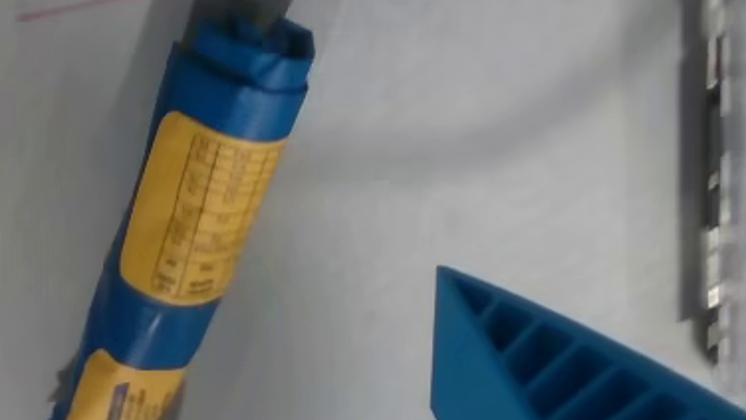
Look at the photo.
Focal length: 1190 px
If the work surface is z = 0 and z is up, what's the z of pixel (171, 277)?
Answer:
3.5 cm
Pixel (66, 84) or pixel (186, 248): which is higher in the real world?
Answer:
pixel (186, 248)
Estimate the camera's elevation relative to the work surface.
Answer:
31.2 cm
